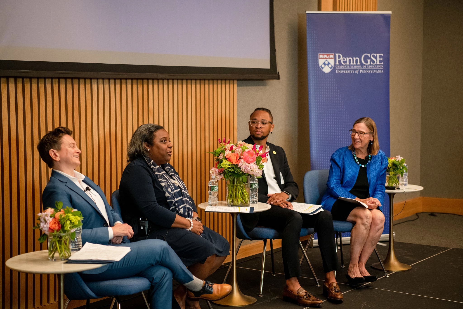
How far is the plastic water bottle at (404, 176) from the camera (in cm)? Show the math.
Edges: (404, 164), (404, 186)
True size ≈ 23.1 cm
Apparent size = 186 − 164 = 22 px
Focal length ≈ 480 px
Distance from the camera = focal length × true size ÷ apparent size = 480 × 23.1 ÷ 22 = 504.0 cm
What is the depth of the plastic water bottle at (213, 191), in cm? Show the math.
Edges: (213, 175), (213, 206)
True size ≈ 24.2 cm
Apparent size = 206 − 175 = 31 px
Distance from the camera = focal length × true size ÷ apparent size = 480 × 24.2 ÷ 31 = 374.7 cm
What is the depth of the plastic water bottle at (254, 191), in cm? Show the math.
Edges: (254, 175), (254, 204)
True size ≈ 22.9 cm
Apparent size = 204 − 175 = 29 px
Distance from the camera = focal length × true size ÷ apparent size = 480 × 22.9 ÷ 29 = 379.0 cm
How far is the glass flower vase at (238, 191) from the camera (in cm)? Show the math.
Edges: (240, 176), (240, 206)
True size ≈ 23.5 cm
Apparent size = 206 − 176 = 30 px
Distance from the camera = focal length × true size ÷ apparent size = 480 × 23.5 ÷ 30 = 376.0 cm
